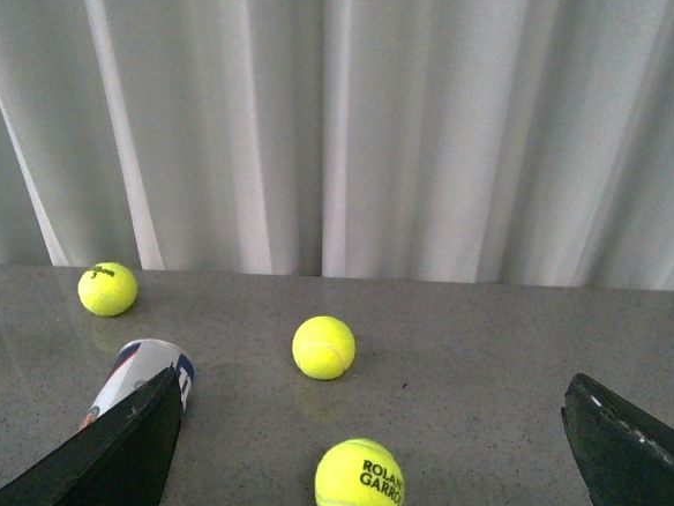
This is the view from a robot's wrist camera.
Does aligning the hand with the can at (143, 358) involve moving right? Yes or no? No
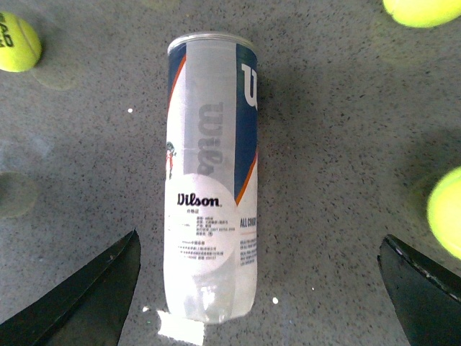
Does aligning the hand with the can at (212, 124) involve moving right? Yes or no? No
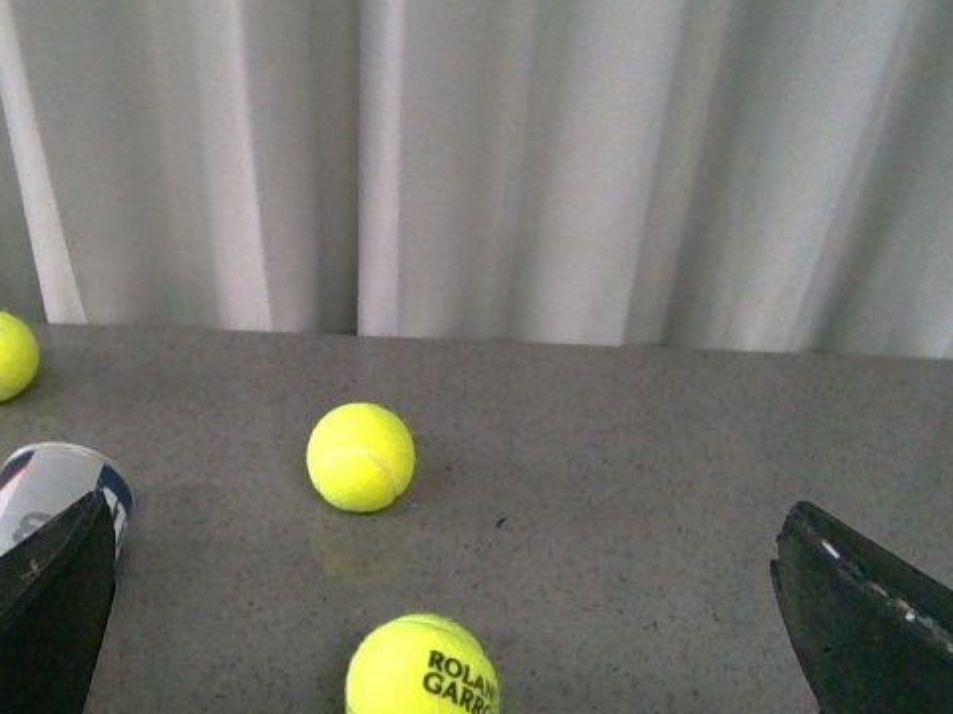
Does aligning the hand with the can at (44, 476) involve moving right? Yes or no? No
